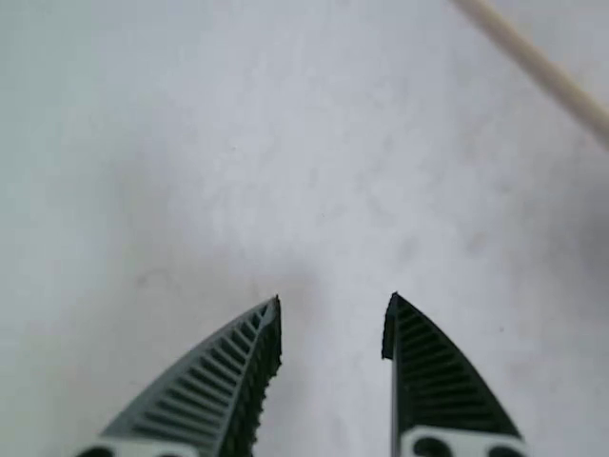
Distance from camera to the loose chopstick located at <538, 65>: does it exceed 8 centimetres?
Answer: yes
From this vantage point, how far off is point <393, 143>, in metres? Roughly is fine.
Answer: around 0.19 metres
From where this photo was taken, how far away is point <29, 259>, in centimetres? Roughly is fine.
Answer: around 20 centimetres
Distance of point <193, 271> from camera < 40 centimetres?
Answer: yes
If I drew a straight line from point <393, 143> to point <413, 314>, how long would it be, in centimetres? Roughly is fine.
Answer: around 9 centimetres
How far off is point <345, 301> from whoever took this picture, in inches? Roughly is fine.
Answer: around 7 inches
